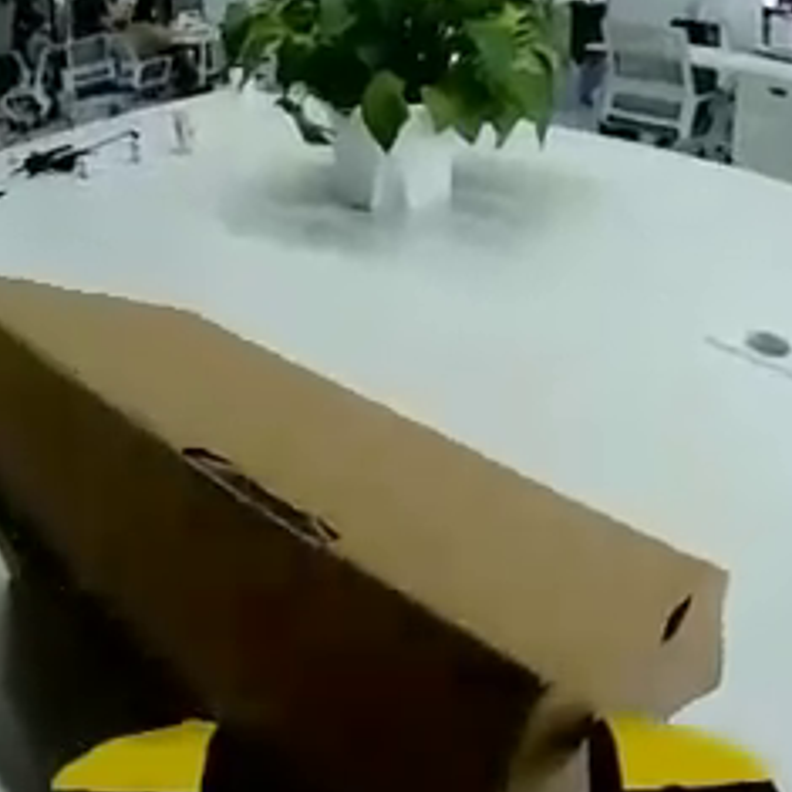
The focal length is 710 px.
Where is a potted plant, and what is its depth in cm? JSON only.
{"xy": [402, 58], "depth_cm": 65.4}
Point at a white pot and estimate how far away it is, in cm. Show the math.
Pixel: (409, 176)
Opposite edges: (335, 161), (453, 161)
Apparent span = 453 - 335 = 118 px
Real span ~ 13.9 cm
Distance = focal length * real span / apparent span = 710 * 13.9 / 118 = 83.6 cm
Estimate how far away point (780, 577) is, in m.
0.322
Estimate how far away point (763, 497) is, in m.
0.375
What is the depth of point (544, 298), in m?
0.594
